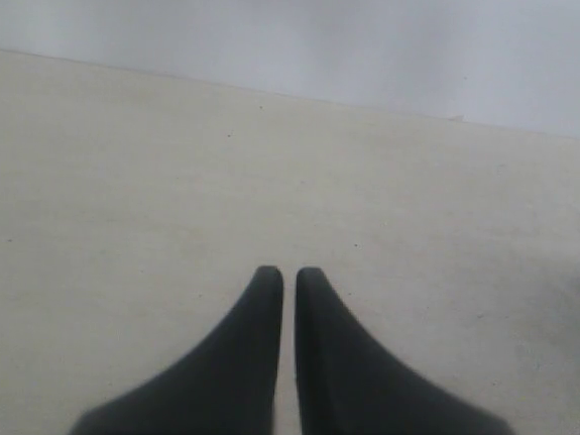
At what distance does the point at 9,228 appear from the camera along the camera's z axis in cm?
39.0

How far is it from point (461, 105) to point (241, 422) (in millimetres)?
732

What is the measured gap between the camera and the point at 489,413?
33.4cm

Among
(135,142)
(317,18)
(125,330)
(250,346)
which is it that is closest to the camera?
(250,346)

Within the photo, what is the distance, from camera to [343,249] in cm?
44.3

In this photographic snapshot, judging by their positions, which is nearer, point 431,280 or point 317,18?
point 431,280

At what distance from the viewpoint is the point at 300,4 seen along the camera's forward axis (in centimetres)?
60.2

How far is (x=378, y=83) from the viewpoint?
0.682 m

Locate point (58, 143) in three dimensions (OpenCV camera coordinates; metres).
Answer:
(-0.227, -0.073, 0.490)

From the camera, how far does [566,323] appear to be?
0.421 meters

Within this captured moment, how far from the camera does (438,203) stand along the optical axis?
538mm

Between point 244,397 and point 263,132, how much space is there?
1.781 ft

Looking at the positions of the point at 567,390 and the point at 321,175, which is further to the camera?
the point at 321,175

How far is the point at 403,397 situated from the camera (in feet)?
0.212

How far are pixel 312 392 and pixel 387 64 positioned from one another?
0.646 meters

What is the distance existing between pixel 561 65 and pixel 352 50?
0.988ft

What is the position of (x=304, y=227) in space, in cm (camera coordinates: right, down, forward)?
(1.3, 0.9, 45.7)

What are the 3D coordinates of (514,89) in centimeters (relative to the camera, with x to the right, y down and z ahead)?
(32.4, -18.5, 70.6)

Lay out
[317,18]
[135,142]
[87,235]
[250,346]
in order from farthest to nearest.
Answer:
[317,18] > [135,142] > [87,235] > [250,346]

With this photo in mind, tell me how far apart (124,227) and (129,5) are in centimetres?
31.7

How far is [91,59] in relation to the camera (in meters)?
0.625

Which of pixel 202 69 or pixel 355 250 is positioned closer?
pixel 355 250

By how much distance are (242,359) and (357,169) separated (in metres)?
0.504
